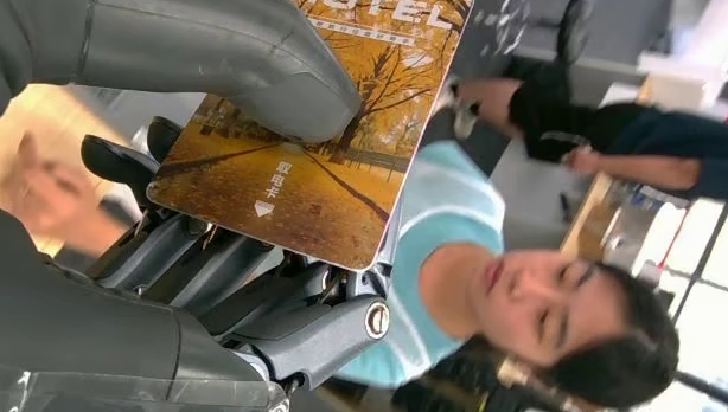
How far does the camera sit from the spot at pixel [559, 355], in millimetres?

606 mm

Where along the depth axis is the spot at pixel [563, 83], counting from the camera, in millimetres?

2667 mm

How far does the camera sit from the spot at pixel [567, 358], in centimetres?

60.1 cm

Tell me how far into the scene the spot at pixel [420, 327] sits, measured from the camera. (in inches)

29.2 in

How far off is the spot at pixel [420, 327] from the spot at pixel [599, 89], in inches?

91.0 in

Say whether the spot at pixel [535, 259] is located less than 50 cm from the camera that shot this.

no

